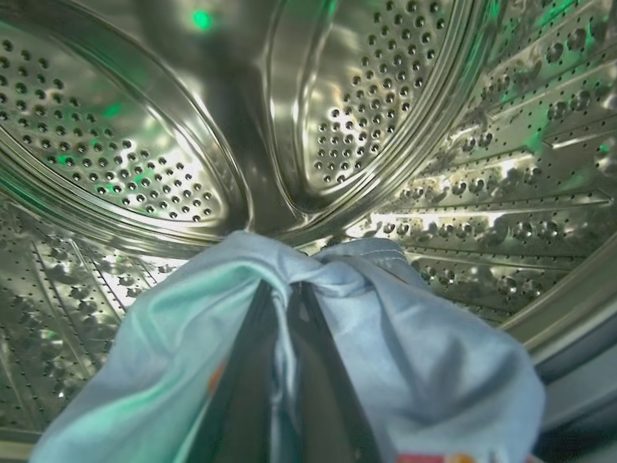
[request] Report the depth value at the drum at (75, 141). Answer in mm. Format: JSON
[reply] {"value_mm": 311}
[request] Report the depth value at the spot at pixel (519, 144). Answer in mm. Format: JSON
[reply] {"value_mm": 262}
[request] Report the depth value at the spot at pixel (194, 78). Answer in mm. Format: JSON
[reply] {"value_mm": 278}
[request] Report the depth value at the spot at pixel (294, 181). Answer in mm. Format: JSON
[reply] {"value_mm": 374}
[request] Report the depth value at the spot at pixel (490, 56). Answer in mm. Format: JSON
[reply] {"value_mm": 296}
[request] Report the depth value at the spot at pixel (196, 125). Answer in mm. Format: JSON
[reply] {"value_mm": 308}
